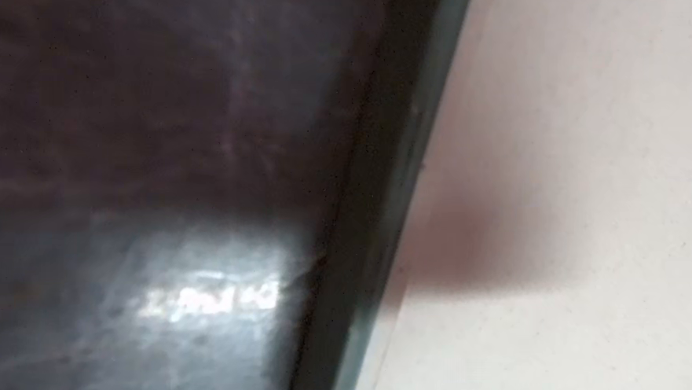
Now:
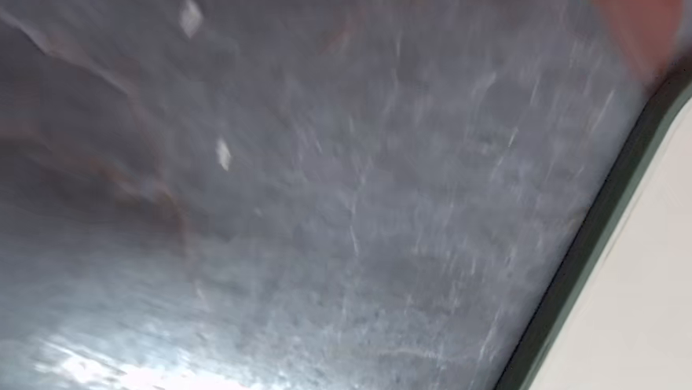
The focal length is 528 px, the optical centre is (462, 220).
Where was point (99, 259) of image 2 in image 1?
out of view
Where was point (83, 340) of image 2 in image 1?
out of view
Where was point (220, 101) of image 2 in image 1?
out of view
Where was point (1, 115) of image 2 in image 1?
out of view
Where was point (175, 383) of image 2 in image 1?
out of view
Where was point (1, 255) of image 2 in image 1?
out of view
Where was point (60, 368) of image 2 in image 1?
out of view
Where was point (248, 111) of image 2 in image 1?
out of view
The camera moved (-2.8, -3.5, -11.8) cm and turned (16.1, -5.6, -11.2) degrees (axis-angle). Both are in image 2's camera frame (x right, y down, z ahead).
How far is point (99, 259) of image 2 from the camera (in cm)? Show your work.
In image 1: out of view, so can't triangulate
Estimated depth ≈ 12.1 cm
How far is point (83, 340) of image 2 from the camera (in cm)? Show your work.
In image 1: out of view, so can't triangulate
Estimated depth ≈ 12.4 cm
